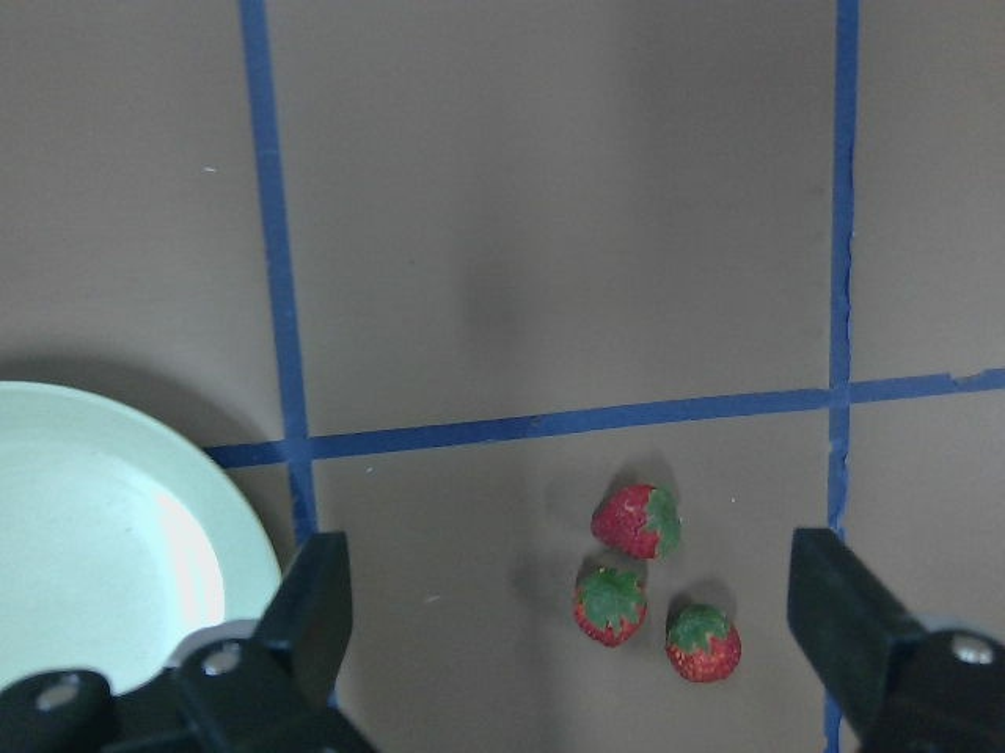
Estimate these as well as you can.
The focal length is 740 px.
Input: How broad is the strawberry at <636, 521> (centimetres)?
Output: 3.7 cm
